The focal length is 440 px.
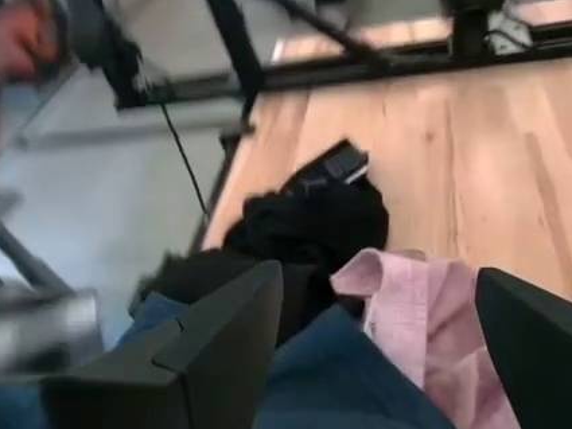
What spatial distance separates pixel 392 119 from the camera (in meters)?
0.633

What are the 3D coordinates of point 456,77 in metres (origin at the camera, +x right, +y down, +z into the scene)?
(0.267, -0.214, 0.655)

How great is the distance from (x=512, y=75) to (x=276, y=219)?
0.437m

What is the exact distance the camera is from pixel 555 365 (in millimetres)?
69

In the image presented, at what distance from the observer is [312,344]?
0.219 meters

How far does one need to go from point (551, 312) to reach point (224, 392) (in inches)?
2.30

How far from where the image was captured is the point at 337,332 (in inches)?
8.59

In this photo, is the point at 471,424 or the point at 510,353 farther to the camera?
the point at 471,424

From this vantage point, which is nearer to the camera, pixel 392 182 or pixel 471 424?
pixel 471 424

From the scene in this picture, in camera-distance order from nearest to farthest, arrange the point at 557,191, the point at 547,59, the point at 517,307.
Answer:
the point at 517,307 → the point at 557,191 → the point at 547,59

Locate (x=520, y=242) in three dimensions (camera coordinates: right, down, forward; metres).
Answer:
(0.249, 0.030, 0.436)

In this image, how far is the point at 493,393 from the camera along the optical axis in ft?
0.793

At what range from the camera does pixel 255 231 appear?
0.468 m

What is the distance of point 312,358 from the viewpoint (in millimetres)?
220

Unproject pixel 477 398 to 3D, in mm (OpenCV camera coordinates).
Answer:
(112, 108, 242)

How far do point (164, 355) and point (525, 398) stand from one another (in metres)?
0.067

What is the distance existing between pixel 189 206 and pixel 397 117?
33.3 centimetres

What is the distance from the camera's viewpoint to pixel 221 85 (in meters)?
0.813

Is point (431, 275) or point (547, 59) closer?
point (431, 275)

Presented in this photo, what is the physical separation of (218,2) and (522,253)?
54.5cm

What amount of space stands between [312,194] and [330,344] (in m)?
0.269

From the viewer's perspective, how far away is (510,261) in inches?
16.77

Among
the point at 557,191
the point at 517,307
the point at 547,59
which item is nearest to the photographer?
the point at 517,307
